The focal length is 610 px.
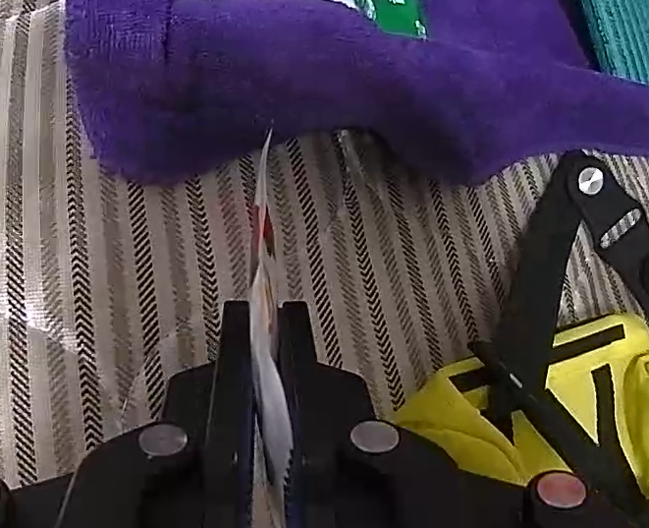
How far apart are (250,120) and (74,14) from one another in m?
0.059

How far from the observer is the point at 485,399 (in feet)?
0.475

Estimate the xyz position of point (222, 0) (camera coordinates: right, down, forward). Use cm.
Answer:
(-2.3, -6.1, 13.0)

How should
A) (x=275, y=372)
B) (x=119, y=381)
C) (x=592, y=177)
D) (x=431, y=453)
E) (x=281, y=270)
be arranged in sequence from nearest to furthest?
(x=431, y=453)
(x=275, y=372)
(x=119, y=381)
(x=281, y=270)
(x=592, y=177)

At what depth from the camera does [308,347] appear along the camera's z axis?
108 mm

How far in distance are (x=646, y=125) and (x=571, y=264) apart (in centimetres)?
8.3

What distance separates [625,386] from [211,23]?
16.2 centimetres

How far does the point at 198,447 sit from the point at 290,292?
0.256 ft

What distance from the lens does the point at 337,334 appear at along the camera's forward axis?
0.160 m

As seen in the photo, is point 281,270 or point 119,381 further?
point 281,270

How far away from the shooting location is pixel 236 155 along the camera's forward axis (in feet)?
0.542

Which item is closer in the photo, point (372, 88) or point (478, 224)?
point (372, 88)

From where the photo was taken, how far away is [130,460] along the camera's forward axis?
0.253ft

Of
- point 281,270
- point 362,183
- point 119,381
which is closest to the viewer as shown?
point 119,381

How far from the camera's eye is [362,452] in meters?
0.083

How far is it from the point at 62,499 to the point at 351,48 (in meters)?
0.119

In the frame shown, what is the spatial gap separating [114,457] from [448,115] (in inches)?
5.09

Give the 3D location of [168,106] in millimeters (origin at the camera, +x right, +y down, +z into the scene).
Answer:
(-40, -40, 146)

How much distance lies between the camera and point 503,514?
76 millimetres

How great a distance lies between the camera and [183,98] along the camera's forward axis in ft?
0.477

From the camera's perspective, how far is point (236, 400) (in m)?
0.095

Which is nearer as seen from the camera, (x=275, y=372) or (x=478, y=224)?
(x=275, y=372)

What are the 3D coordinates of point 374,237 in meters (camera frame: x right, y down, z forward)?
(0.015, -0.008, 0.177)
